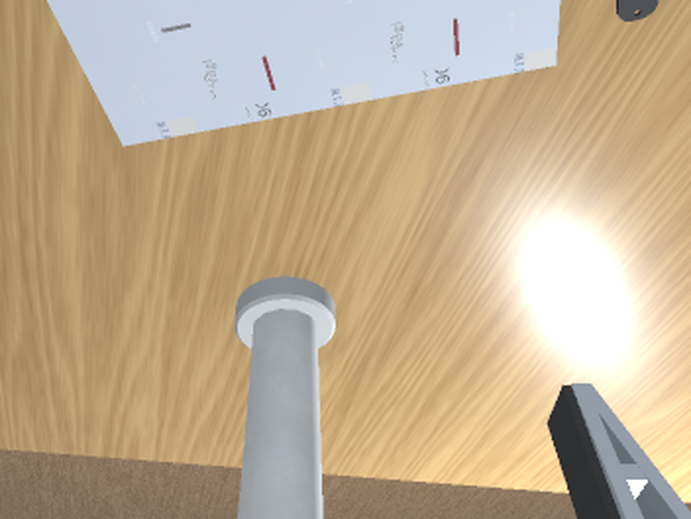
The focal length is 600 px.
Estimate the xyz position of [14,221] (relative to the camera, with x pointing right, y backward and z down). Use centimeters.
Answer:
(-25.6, -45.4, -3.0)

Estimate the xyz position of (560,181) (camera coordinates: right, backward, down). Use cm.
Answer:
(16.5, -45.7, -6.1)

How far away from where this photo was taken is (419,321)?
1.885ft

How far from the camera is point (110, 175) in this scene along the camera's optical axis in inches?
16.83

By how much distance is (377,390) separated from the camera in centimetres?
65.8

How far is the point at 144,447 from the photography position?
720 millimetres

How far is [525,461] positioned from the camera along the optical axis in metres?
0.80

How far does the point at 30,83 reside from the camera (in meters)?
0.37

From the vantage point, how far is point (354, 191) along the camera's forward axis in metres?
0.45

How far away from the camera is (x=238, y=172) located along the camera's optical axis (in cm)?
43.2

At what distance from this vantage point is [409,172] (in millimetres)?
441
